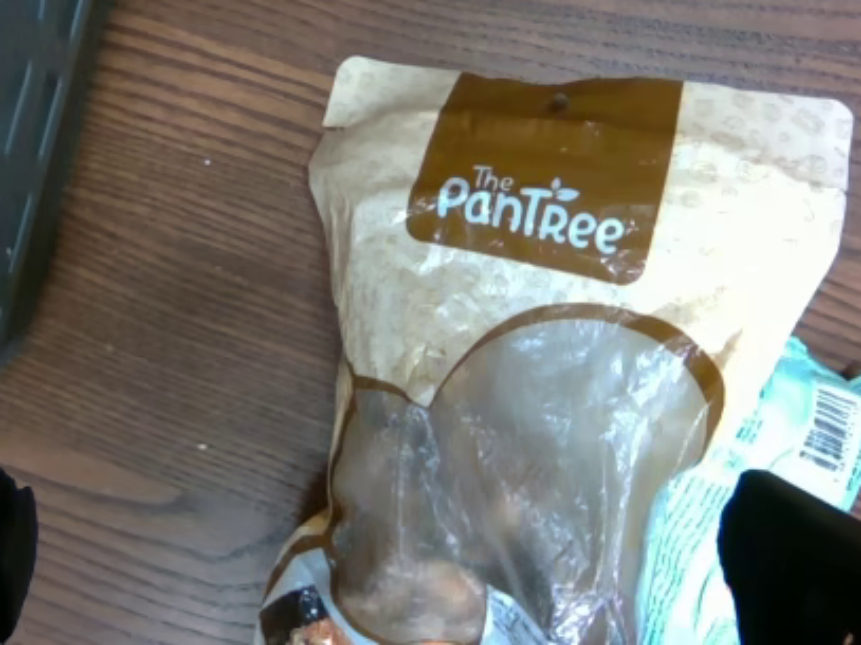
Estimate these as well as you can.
On the horizontal interval spanning the centers of the snack pouch at (x=584, y=225) and the teal packet at (x=813, y=432), which end, right or left, is the teal packet at (x=813, y=432) at? right
If the robot exchanged the positions of the teal packet at (x=813, y=432) and the snack pouch at (x=584, y=225), would the snack pouch at (x=584, y=225) appear on the left or right of the teal packet at (x=813, y=432)? right
